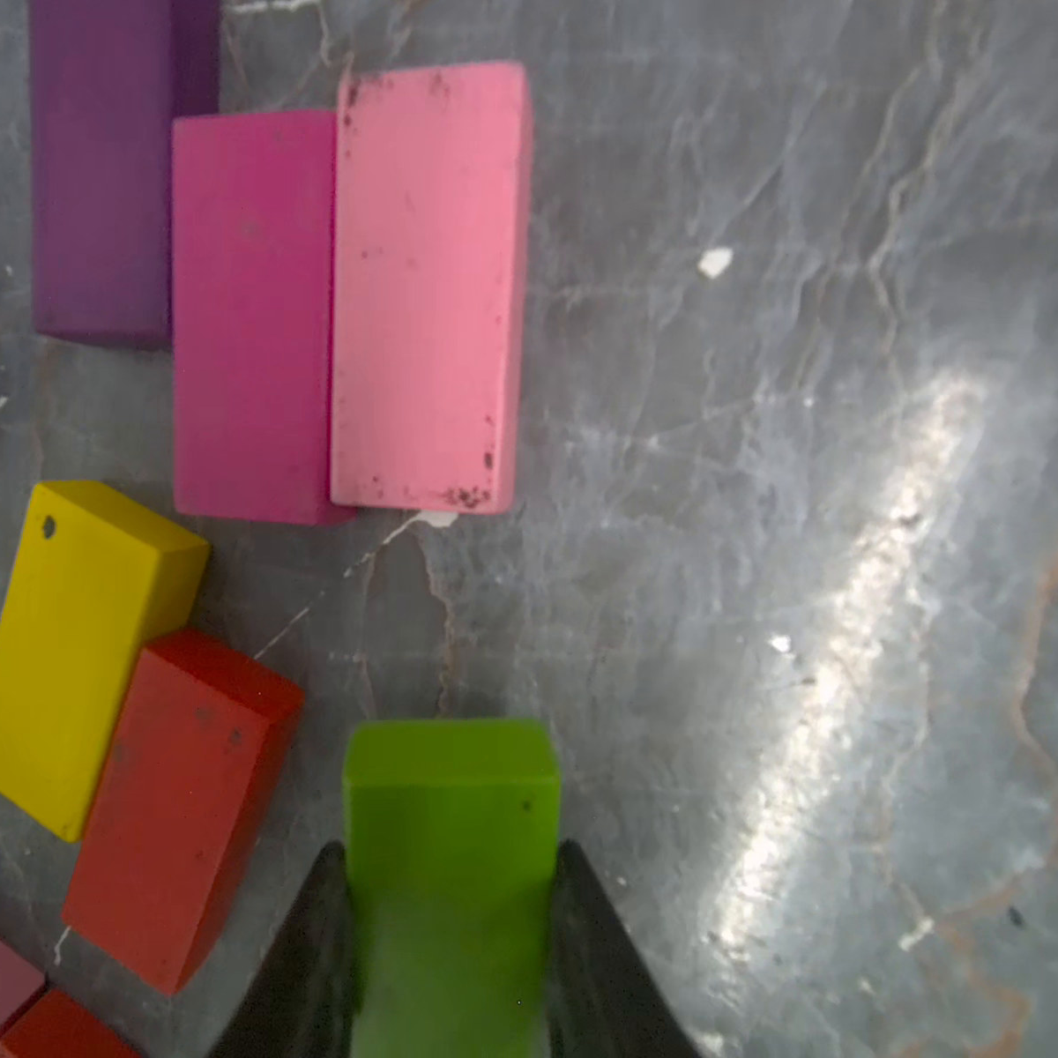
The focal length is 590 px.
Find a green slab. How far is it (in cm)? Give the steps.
Location: (450, 787)
Edges: (350, 888), (549, 888)
Size in pixels = 549 - 350 = 199 px
True size ≈ 2.8 cm
Depth = focal length · true size / size in pixels = 590 · 2.8 / 199 = 8.3 cm
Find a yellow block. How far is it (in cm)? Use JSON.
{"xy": [109, 567], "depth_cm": 10.8}
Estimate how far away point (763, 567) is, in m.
0.096
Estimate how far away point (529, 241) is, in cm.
9.9
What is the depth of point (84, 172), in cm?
10.1
